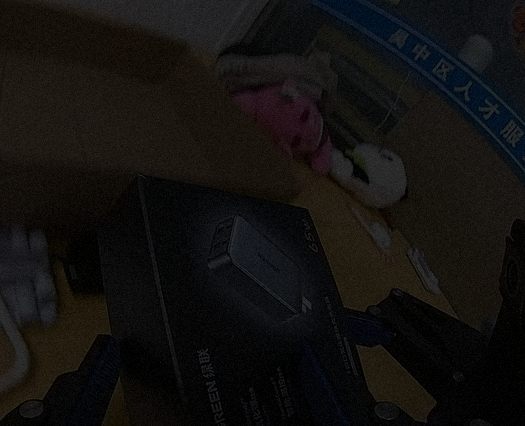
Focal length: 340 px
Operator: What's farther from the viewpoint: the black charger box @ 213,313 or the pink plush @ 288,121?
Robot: pink plush
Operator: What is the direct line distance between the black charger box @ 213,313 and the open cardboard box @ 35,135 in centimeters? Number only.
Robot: 27.7
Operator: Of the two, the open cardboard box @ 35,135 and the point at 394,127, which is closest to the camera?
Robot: open cardboard box @ 35,135
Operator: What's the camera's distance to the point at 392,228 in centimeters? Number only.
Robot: 79.1
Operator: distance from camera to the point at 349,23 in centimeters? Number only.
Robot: 92.3
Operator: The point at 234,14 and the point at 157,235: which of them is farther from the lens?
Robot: point at 234,14
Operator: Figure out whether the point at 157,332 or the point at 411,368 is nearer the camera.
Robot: point at 157,332
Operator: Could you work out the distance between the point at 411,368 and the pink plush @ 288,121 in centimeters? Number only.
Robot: 50.6
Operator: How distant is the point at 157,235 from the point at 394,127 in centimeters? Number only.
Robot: 87.7
